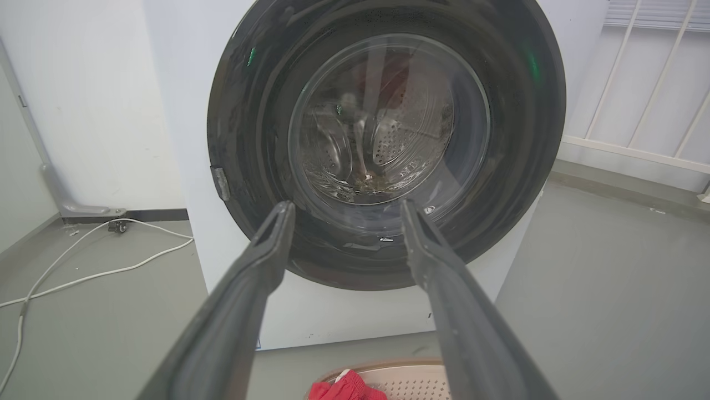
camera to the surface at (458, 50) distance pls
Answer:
About 36.0 cm
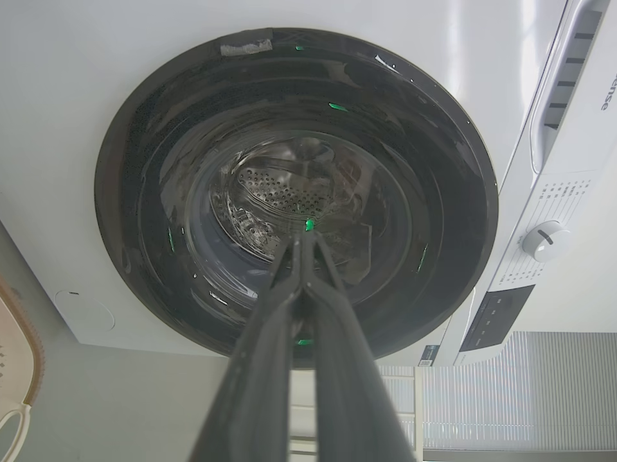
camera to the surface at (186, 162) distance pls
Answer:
About 38.2 cm
